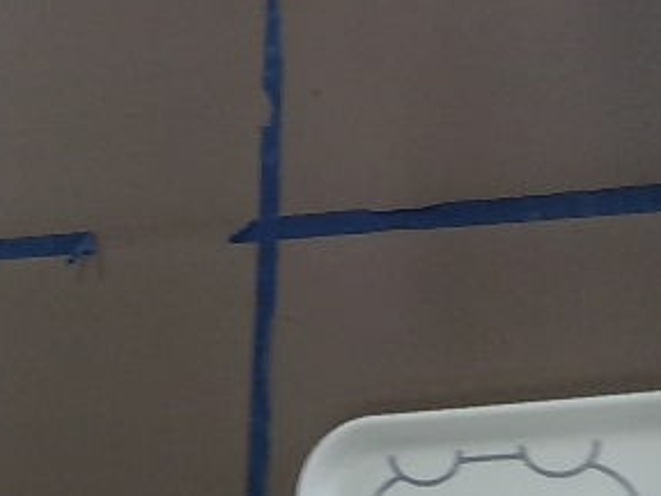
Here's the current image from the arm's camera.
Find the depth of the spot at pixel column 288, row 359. 42.7 centimetres
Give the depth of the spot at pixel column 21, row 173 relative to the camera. 50.7 centimetres
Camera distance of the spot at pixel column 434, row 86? 42.3 centimetres
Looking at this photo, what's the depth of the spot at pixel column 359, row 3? 44.6 centimetres
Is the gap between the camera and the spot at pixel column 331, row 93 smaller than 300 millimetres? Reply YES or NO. NO
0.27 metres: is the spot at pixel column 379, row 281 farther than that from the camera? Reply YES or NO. YES
